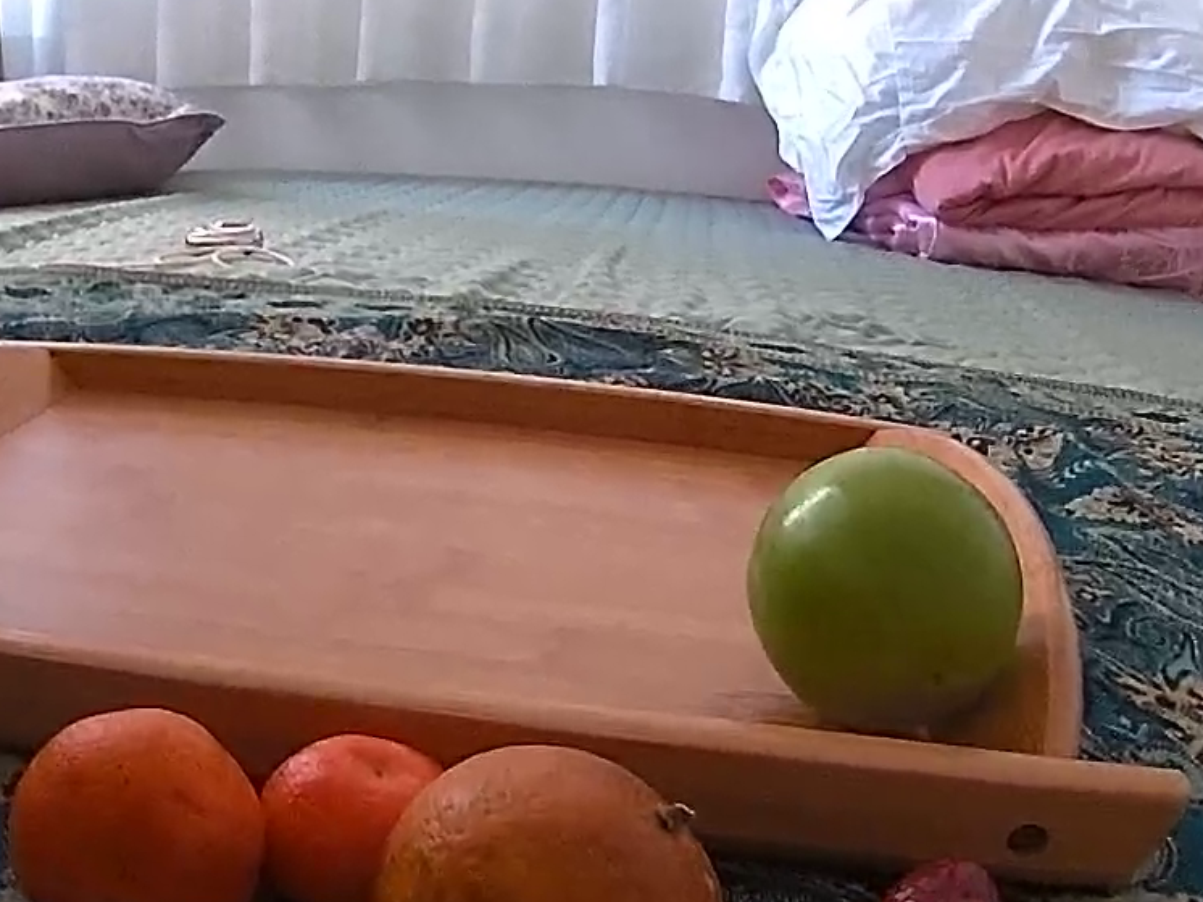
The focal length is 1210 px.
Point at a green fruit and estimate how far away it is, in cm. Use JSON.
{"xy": [884, 576], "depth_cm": 21.7}
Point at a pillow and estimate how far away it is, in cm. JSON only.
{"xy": [15, 139], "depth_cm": 126.9}
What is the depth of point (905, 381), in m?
0.591
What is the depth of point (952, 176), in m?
1.236
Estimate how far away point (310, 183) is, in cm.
150.3
